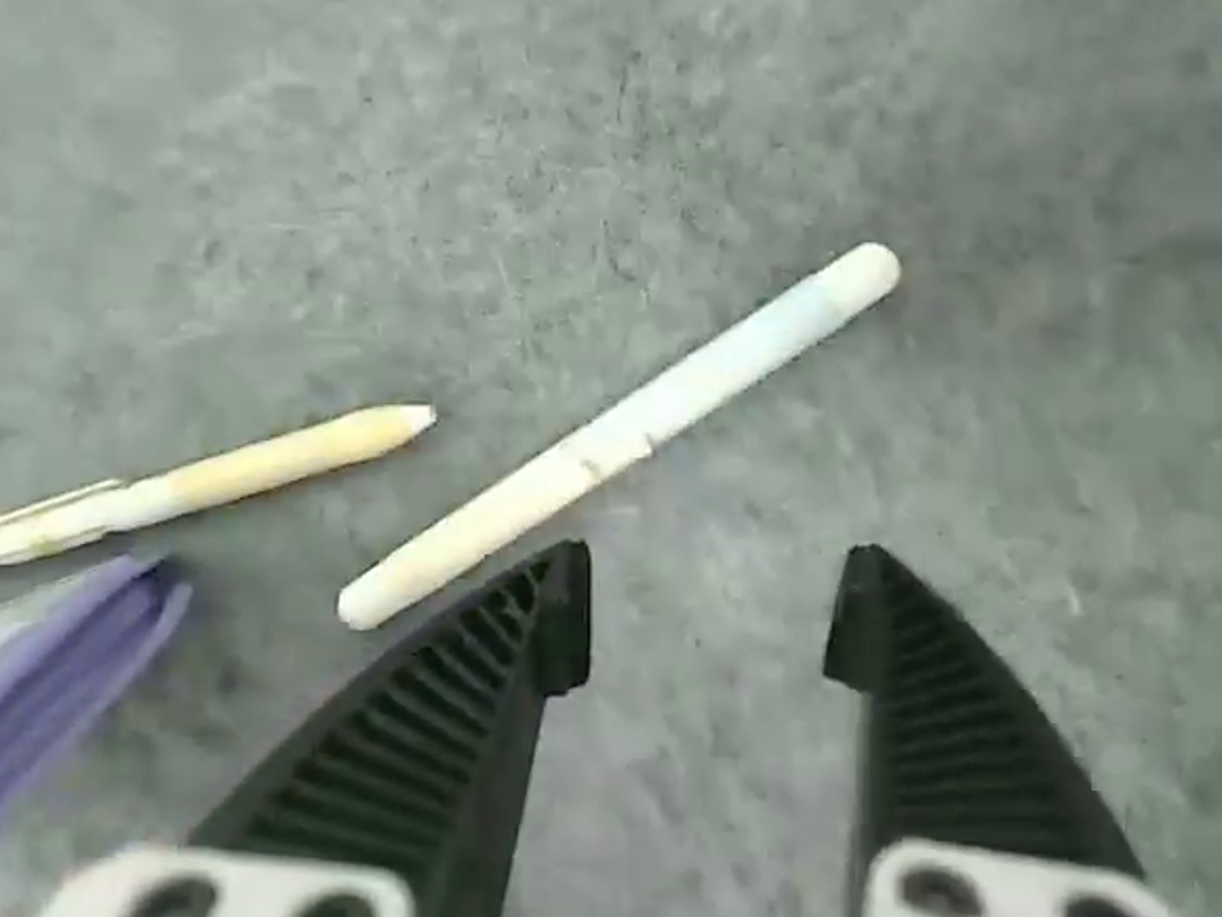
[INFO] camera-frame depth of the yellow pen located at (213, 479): 9.0 in
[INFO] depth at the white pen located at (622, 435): 7.9 in
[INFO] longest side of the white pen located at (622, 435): 5.8 in
